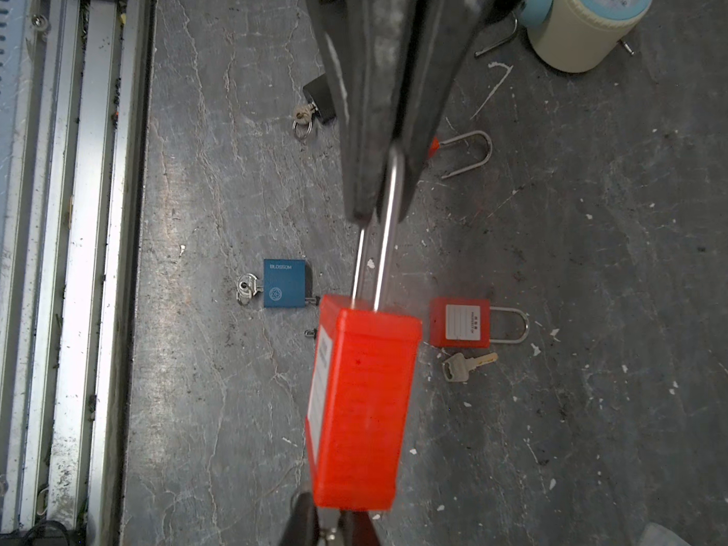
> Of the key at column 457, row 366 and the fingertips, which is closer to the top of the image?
The key at column 457, row 366.
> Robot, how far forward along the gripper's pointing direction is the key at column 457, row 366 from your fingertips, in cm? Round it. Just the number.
19
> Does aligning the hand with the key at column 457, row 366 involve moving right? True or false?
True.
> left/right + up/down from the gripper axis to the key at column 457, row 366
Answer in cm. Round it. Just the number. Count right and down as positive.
11, 9
